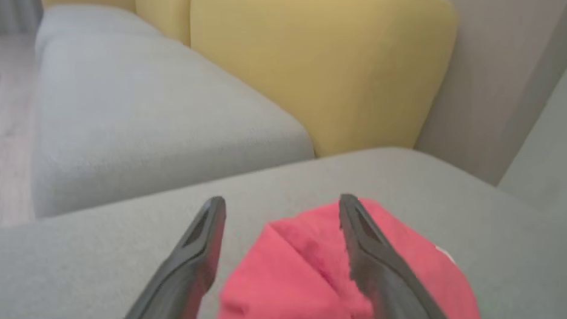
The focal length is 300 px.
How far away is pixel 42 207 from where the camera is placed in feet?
1.556

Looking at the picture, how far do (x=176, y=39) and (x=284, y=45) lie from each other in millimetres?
943

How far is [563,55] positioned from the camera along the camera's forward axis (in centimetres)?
70.6

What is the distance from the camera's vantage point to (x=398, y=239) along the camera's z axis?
286mm

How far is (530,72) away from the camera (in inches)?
25.93

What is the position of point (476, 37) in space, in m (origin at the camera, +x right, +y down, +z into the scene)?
(0.475, -0.299, 0.739)

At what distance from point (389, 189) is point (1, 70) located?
2362 millimetres

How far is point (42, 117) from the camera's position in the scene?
1.929 ft

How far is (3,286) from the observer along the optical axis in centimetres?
22.4

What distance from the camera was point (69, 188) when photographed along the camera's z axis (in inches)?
18.17

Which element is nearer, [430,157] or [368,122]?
[430,157]

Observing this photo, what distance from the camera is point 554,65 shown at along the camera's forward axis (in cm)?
70.5

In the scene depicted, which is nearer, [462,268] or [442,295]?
[442,295]

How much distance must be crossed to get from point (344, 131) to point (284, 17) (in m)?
0.379

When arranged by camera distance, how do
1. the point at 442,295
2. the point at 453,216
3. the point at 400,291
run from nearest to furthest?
the point at 400,291
the point at 442,295
the point at 453,216

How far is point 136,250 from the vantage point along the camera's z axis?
0.908ft

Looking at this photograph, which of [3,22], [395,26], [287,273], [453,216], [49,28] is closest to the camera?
[287,273]

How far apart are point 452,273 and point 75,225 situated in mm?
383

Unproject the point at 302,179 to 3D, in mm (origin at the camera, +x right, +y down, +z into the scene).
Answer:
(28, 30, 452)

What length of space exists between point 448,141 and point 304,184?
23.03 inches

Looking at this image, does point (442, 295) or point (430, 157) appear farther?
point (430, 157)

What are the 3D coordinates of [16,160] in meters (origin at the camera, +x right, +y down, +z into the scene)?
(-0.927, 0.001, 0.988)

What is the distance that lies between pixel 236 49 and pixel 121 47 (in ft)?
1.337
